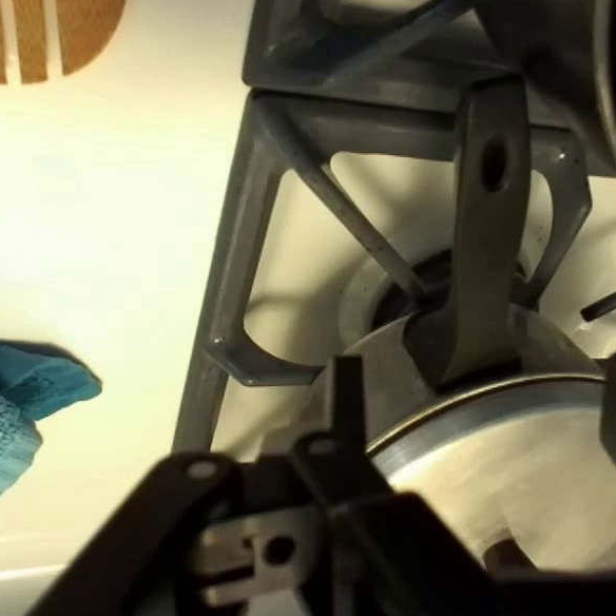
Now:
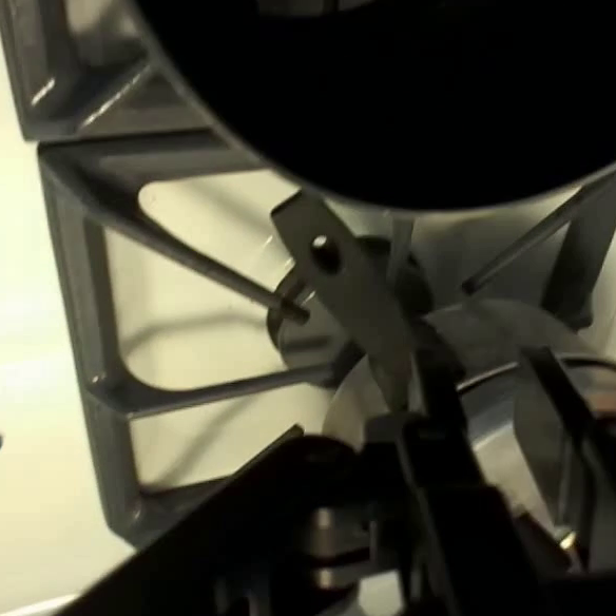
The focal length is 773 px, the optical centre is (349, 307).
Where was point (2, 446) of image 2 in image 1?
[101, 392]
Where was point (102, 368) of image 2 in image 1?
[228, 329]
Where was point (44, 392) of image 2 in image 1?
[158, 344]
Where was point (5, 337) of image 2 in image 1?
[144, 280]
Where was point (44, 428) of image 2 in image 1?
[144, 381]
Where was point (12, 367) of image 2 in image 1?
[138, 312]
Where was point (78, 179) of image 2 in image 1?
[286, 133]
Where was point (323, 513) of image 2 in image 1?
on the gripper
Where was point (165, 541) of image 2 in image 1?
on the gripper
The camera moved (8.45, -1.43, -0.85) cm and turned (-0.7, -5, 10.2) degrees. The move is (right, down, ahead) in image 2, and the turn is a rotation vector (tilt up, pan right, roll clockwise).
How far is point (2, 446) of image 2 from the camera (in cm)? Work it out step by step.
In image 1: (101, 392)
Lens distortion: small
With the camera's turn undone = (101, 392) rotated by (0.7, 5, -10.2) degrees = (191, 416)
Disparity in x = 191 - 2 = 189 px
Pixels from centre = 191 - 349 = -158 px
Depth = (focal length * move right - pixels from centre * move ahead) / disparity = (773 * 8.45 - (-158) * (-0.85)) / 189 = (6531.85 - 134.3) / 189 = 6397.55 / 189 = 33.8 cm
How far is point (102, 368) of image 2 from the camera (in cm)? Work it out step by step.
In image 1: (228, 329)
Lens distortion: small
With the camera's turn undone = (228, 329) rotated by (0.7, 5, -10.2) degrees = (301, 334)
Disparity in x = 301 - 102 = 199 px
Pixels from centre = 301 - 349 = -48 px
Depth = (focal length * move right - pixels from centre * move ahead) / disparity = (773 * 8.45 - (-48) * (-0.85)) / 199 = (6531.85 - 40.8) / 199 = 6491.05 / 199 = 32.6 cm
